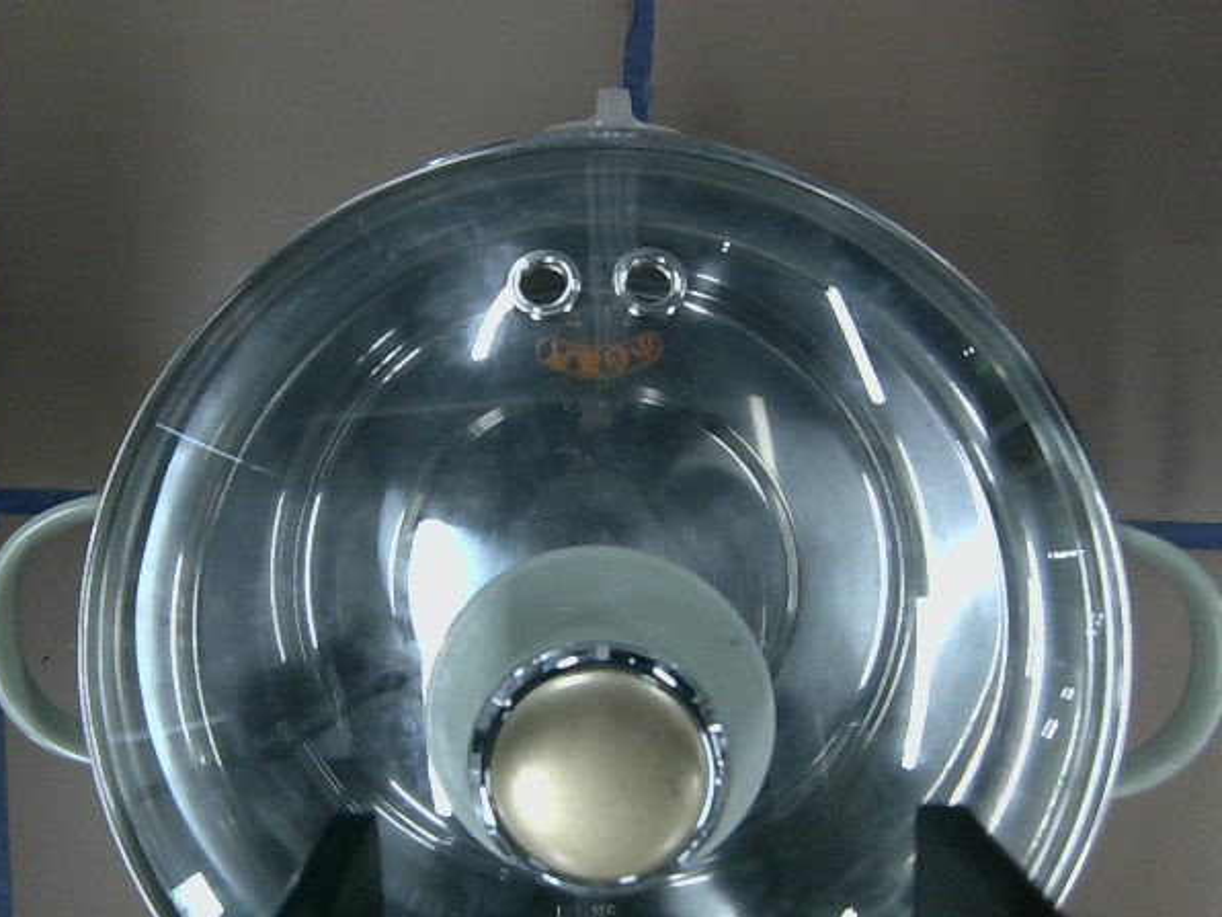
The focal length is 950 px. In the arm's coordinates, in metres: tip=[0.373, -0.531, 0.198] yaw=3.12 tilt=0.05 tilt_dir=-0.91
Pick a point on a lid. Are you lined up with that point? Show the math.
Lid: at (640, 349)
Where the gripper would land: (642, 842)
Offset right in the image ≈ 0.005 m
Offset up in the image ≈ 0.093 m
Image right, in the arm's axes = (cos(yaw), sin(yaw)) = (cos(3.12), sin(3.12)) = (-1.000, 0.022)
Image up, in the arm's axes = (-sin(yaw), cos(yaw)) = (-0.022, -1.000)
Move = offset right × image right + offset up × image up = 0.005 × (-1.000, 0.022) + 0.093 × (-0.022, -1.000) = (-0.007, -0.093) m
Goal = tip + move = (0.373, -0.531) + (-0.007, -0.093) = (0.366, -0.624) m
Length of the move = √((-0.007)² + (-0.093)²) = 0.093 m
Lined up (within 0.02 m)? 0.093 ≥ 0.02, so no
